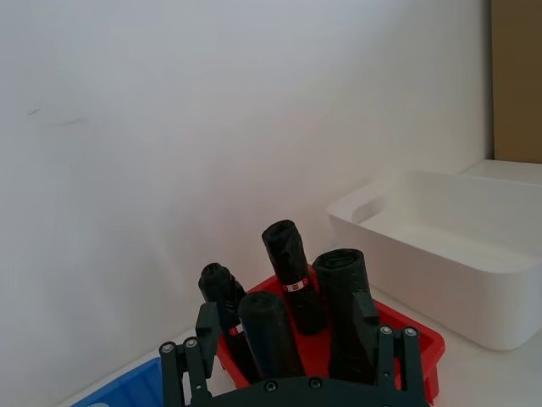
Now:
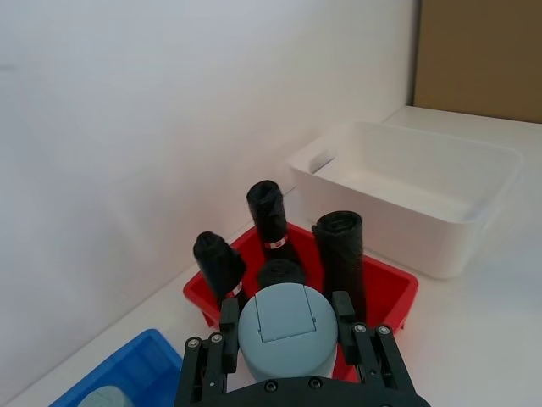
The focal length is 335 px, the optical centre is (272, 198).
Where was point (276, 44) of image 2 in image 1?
[317, 98]
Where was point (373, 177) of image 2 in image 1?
[429, 231]
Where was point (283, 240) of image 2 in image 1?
[301, 283]
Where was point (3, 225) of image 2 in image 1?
[60, 245]
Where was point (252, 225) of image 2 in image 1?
hidden
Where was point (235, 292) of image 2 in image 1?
[238, 330]
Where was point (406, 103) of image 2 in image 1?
[486, 157]
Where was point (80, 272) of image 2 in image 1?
[117, 297]
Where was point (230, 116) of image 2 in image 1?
[270, 164]
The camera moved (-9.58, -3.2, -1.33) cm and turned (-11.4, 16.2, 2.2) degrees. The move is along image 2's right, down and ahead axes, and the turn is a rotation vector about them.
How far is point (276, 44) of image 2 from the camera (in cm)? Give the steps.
In image 1: (317, 98)
Lens distortion: small
With the camera's turn undone = (317, 98) rotated by (11.4, -16.2, -2.2) degrees = (215, 19)
Shift in x = 215 - 276 = -61 px
Pixels from centre = 215 - 272 = -57 px
Depth = (focal length * move right - pixels from centre * move ahead) / shift = (335 * (-9.58) - (-57) * (-1.33)) / (-61) = (-3209.3 - 75.81) / (-61) = -3285.11 / (-61) = 53.9 cm
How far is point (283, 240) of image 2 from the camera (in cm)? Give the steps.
In image 1: (301, 283)
Lens distortion: small
With the camera's turn undone = (301, 283) rotated by (11.4, -16.2, -2.2) degrees = (208, 216)
Shift in x = 208 - 283 = -75 px
Pixels from centre = 208 - 272 = -64 px
Depth = (focal length * move right - pixels from centre * move ahead) / shift = (335 * (-9.58) - (-64) * (-1.33)) / (-75) = (-3209.3 - 85.12) / (-75) = -3294.42 / (-75) = 43.9 cm
